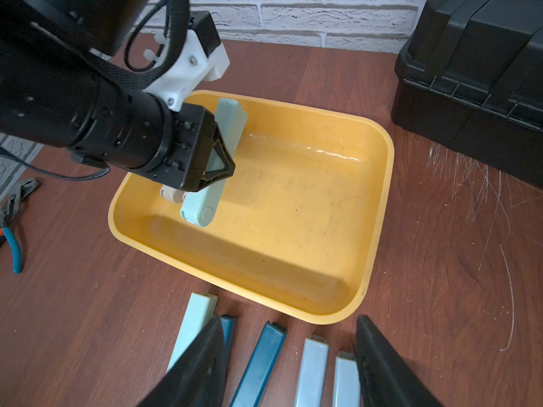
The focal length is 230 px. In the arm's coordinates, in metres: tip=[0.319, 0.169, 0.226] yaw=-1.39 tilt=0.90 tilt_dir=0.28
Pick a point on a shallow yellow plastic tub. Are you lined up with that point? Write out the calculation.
Shallow yellow plastic tub: pixel (286, 245)
Going straight down, the gripper lands at: (310, 320)
Offset right in the picture ≈ -0.035 m
Offset up in the picture ≈ 0.090 m
Picture right, in the arm's axes = (cos(yaw), sin(yaw)) = (cos(-1.39), sin(-1.39)) = (0.180, -0.984)
Picture up, in the arm's axes = (-sin(yaw), cos(yaw)) = (0.984, 0.180)
Move = offset right × picture right + offset up × picture up = -0.035 × (0.180, -0.984) + 0.090 × (0.984, 0.180) = (0.082, 0.051) m
New position = tip + move = (0.319, 0.169) + (0.082, 0.051) = (0.401, 0.220) m
Distance to move = √(0.082² + 0.051²) = 0.097 m
Lined up (within 0.02 m)? 0.097 ≥ 0.02, so no
